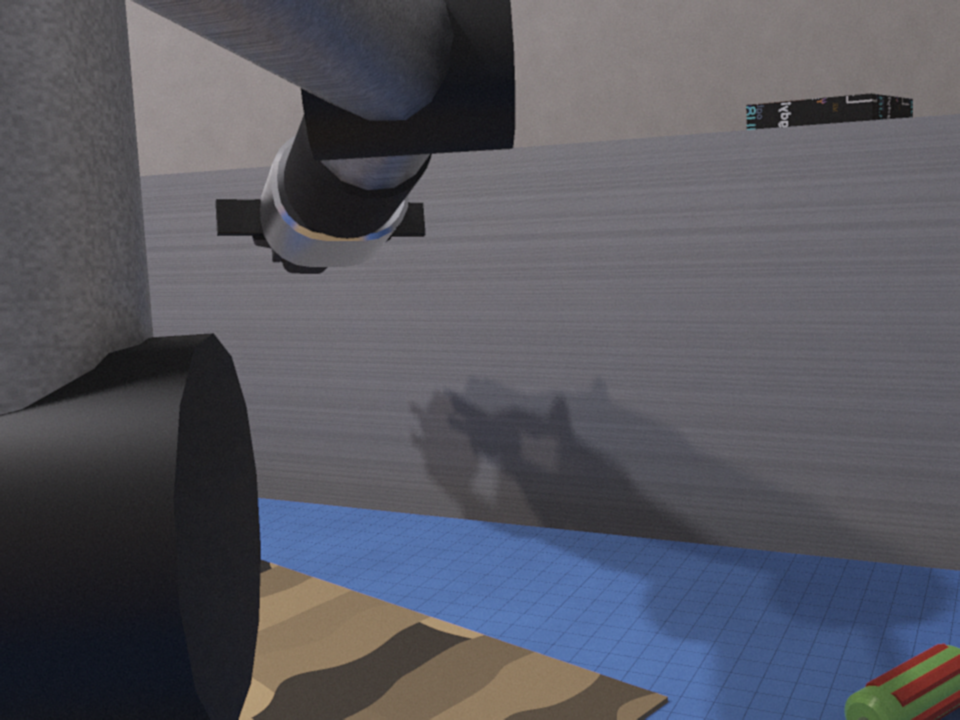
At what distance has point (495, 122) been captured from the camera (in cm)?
38.2

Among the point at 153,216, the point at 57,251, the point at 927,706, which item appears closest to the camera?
the point at 57,251

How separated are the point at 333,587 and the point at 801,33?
9.214 ft

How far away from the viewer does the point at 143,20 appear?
8.080ft

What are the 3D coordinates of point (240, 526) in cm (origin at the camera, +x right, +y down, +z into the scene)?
(-4.6, 3.2, 20.2)

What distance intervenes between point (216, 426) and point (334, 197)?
297mm

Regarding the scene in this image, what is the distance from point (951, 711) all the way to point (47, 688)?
1.233 ft

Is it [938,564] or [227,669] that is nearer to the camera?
[227,669]

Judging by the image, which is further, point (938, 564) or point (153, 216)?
point (153, 216)

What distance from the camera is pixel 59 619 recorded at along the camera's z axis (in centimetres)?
15.4

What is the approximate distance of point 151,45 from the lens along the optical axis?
2476 millimetres

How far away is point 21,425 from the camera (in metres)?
0.160

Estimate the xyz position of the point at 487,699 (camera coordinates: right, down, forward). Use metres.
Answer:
(0.003, 0.146, 0.452)

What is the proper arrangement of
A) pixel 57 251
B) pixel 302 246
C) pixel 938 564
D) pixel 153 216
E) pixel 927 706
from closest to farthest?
1. pixel 57 251
2. pixel 927 706
3. pixel 302 246
4. pixel 938 564
5. pixel 153 216

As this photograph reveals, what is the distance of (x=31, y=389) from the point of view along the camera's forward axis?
0.537 feet

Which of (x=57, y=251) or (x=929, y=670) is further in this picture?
(x=929, y=670)

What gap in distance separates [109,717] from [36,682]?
1.3 cm

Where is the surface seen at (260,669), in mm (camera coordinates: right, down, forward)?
(-103, 145, 494)

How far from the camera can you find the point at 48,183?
16.6 centimetres

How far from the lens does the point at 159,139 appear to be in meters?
2.511

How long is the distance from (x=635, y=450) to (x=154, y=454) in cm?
56.2

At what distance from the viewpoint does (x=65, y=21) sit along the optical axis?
0.551 feet

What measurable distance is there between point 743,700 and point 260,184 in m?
0.527
